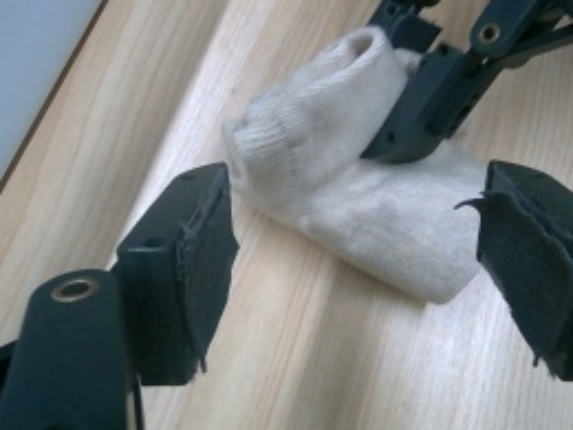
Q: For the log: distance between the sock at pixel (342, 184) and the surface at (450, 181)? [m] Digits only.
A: 0.03
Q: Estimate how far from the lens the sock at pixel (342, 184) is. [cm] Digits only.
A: 14
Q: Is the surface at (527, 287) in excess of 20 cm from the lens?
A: nope
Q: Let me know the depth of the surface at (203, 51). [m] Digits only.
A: 0.18
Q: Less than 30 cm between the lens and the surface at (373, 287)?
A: yep
